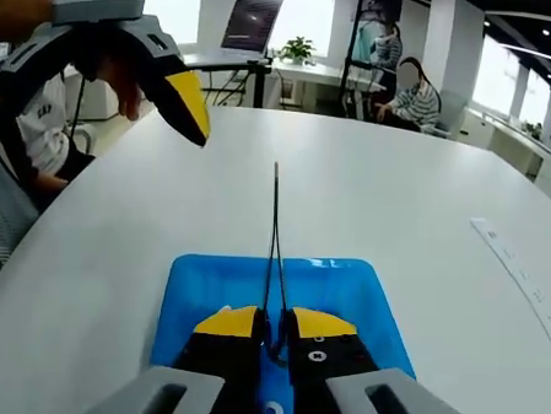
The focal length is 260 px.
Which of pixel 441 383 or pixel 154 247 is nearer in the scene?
pixel 441 383

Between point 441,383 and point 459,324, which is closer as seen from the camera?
point 441,383

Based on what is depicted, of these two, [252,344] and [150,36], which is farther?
[150,36]

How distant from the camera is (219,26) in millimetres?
3304

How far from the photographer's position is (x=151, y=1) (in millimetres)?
2933

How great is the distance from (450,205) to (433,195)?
0.034 meters

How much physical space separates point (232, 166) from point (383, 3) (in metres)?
1.755

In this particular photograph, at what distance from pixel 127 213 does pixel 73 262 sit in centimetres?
8.4

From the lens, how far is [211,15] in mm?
3196

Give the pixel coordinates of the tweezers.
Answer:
[276,248]

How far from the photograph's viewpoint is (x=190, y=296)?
148mm

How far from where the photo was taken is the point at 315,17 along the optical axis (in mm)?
3270

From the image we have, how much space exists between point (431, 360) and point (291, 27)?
4.348m

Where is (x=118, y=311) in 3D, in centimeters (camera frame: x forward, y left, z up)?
(15.5, 11.5, -7.8)

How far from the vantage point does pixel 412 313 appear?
0.184 meters

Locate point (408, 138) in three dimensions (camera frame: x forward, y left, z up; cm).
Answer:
(62.2, -36.0, 18.3)

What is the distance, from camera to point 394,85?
1.941 meters

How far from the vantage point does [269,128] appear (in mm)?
513
